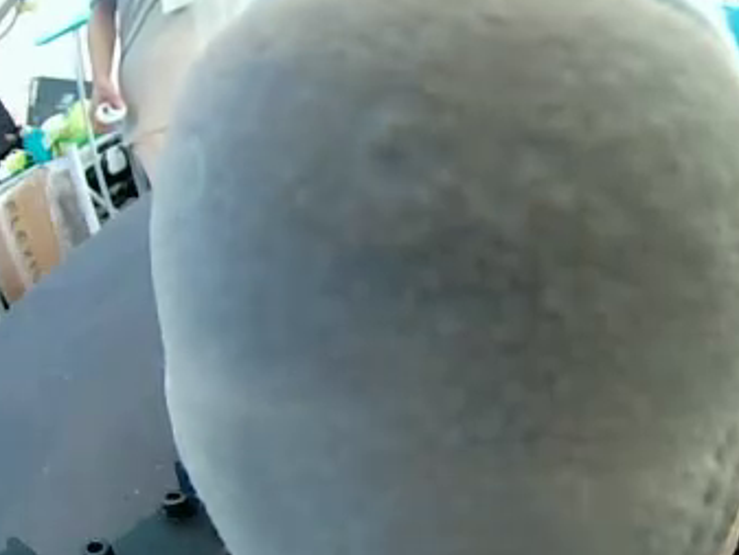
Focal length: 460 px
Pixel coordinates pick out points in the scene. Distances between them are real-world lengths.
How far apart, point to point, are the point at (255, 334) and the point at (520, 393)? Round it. Best guess: 0.03 metres.
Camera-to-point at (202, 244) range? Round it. Maybe 0.05 metres.
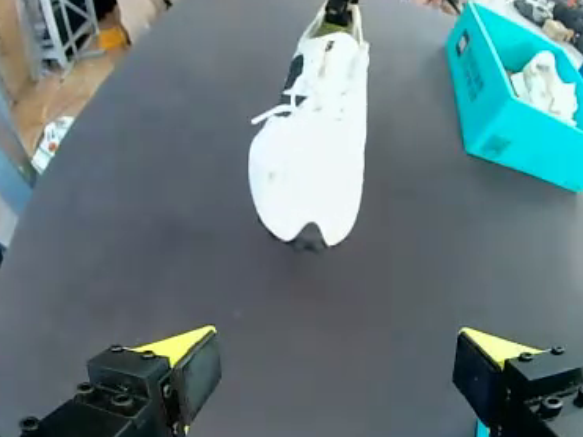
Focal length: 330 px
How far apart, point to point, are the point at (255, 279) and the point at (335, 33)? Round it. Best guess: 0.27 metres.
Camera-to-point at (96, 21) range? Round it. Maybe 1.71 metres.
